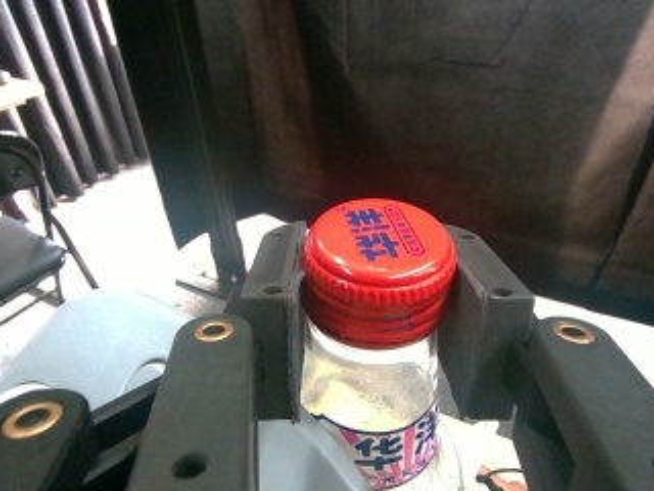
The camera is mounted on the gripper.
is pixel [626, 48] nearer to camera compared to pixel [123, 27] yes
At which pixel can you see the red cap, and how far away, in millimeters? [379, 254], 87 mm
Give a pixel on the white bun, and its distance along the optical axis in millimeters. not in frame
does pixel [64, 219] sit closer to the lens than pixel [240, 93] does no
